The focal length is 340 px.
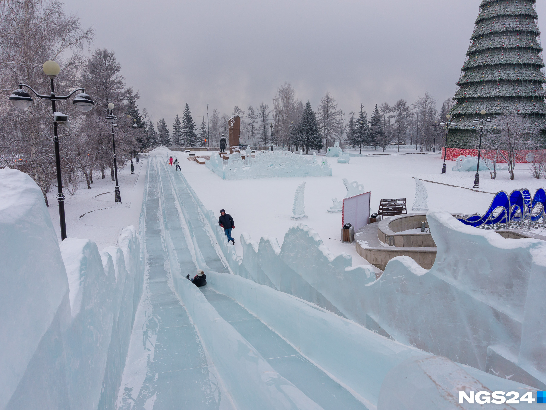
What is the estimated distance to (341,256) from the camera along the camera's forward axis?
5.34 meters

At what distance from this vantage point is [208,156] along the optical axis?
51331mm

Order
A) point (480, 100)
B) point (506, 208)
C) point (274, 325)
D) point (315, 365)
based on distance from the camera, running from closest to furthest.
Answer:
1. point (315, 365)
2. point (274, 325)
3. point (506, 208)
4. point (480, 100)

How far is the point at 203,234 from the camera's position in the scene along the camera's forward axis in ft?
42.0

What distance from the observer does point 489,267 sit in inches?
126

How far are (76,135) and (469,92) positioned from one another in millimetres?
41062

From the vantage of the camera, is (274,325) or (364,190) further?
(364,190)

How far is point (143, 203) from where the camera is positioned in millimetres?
17538

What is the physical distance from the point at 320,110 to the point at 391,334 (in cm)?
6629

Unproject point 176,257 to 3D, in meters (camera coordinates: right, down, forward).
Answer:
(-3.23, 1.77, 11.31)

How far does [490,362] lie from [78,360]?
11.5ft

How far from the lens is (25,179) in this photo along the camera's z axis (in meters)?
2.21

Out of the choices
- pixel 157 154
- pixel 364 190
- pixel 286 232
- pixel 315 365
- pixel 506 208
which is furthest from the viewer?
pixel 157 154

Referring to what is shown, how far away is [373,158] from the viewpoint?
48802mm

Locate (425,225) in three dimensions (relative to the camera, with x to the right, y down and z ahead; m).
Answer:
(5.49, 0.73, 12.14)

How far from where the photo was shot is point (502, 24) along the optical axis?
121 feet

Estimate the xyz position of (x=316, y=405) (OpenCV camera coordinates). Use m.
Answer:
(0.34, 1.57, 2.64)

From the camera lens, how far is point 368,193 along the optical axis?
512 inches

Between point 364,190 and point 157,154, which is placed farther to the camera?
point 157,154

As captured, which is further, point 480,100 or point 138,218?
point 480,100

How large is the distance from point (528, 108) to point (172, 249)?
1625 inches

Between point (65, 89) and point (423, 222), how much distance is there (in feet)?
55.4

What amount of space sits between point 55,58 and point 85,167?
9023mm
